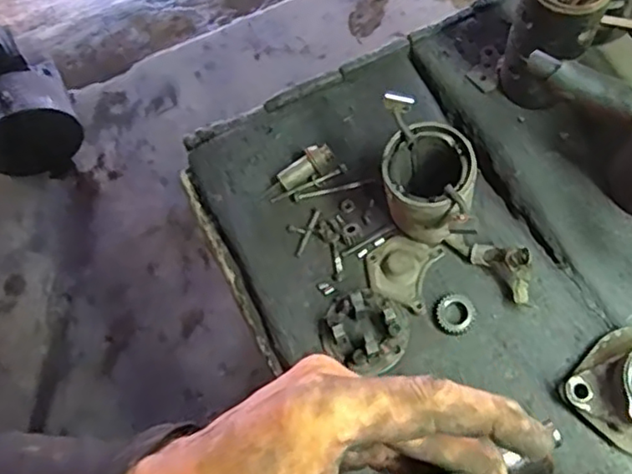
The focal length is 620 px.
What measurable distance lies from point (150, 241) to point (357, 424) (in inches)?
57.72

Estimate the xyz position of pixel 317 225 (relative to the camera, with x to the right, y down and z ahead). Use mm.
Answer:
(3, -15, 650)

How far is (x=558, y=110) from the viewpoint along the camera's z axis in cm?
65.3

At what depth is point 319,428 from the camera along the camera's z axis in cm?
24.0

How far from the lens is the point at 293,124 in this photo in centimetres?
69.8

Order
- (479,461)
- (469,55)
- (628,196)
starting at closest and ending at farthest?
(479,461)
(628,196)
(469,55)

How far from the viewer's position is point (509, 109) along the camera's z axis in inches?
26.24

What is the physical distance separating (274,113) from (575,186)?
0.341 meters

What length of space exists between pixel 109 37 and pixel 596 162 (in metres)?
2.081

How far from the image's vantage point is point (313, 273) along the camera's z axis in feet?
2.094

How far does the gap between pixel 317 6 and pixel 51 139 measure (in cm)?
84.4

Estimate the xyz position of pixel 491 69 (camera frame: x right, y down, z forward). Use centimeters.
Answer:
(20.1, -19.2, 67.7)

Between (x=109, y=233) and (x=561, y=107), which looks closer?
(x=561, y=107)

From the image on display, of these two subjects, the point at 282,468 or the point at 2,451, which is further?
the point at 2,451

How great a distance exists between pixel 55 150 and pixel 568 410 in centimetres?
145.7

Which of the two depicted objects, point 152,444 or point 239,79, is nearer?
point 152,444

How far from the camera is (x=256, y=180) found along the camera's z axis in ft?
2.263

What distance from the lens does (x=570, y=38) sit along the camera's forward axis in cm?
54.2

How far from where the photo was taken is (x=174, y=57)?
184.8cm

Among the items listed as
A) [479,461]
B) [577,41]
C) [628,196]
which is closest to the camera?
[479,461]

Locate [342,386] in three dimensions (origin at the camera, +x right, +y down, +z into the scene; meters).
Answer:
(0.011, 0.055, 0.247)

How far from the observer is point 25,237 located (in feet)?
5.524

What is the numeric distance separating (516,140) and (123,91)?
1.453 meters
